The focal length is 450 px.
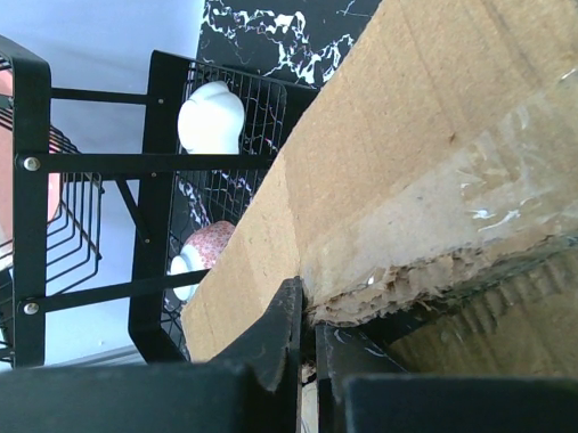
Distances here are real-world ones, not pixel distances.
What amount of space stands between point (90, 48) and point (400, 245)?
0.57 meters

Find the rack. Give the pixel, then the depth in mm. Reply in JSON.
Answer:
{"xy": [90, 163], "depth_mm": 281}

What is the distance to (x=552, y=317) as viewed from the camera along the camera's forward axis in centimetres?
7.2

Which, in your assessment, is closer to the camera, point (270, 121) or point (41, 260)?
point (41, 260)

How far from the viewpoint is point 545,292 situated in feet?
0.24

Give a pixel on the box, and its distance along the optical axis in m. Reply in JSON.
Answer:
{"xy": [455, 123], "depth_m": 0.085}

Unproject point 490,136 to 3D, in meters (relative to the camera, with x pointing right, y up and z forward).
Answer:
(0.036, 0.014, 0.076)

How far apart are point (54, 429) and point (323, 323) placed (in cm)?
7.5

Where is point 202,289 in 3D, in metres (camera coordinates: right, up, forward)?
(-0.046, -0.040, 0.241)

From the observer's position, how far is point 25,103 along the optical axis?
25.1 cm

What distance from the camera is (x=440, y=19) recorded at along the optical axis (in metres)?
0.09

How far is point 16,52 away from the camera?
0.27 m

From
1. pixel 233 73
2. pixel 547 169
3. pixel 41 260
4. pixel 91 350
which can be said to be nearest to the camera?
pixel 547 169

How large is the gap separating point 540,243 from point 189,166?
0.28m

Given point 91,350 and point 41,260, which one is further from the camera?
point 91,350

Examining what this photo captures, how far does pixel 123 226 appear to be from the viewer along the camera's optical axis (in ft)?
2.24

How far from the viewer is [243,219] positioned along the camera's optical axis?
19.2 cm

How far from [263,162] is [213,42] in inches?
11.25

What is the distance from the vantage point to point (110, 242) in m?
0.68
